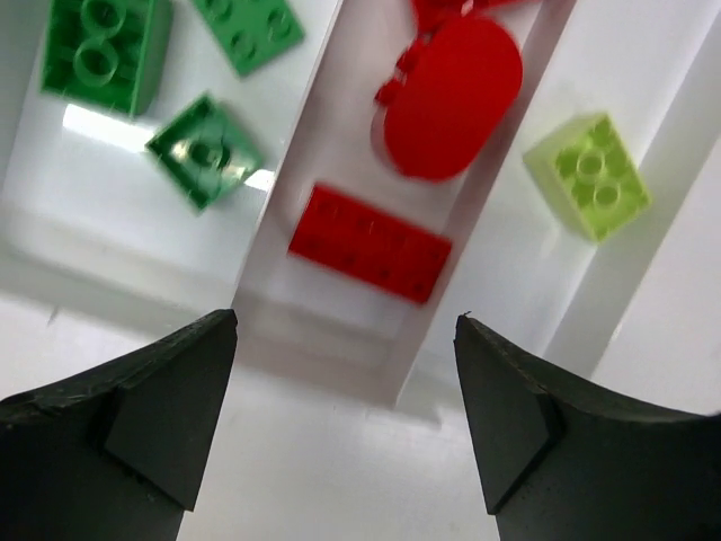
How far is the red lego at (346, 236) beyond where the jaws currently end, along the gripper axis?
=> Still 4.5 centimetres.
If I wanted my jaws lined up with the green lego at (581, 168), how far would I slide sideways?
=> 10.0 centimetres to the right or so.
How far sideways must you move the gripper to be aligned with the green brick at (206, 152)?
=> Maybe 5.3 centimetres to the left.
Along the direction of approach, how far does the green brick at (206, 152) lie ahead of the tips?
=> About 6.0 centimetres.
